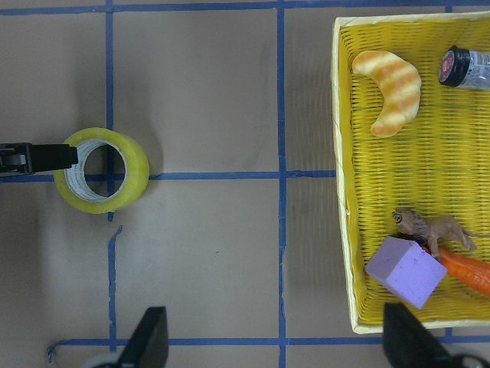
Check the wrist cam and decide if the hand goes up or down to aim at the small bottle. up
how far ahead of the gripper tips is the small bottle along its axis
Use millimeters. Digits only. 301
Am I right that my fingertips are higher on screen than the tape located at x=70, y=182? no
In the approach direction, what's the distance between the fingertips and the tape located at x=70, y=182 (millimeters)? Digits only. 302
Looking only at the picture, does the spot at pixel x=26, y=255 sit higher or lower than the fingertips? higher
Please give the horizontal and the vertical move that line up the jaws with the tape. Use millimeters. left by 243; up by 30
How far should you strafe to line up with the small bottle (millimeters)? right by 257
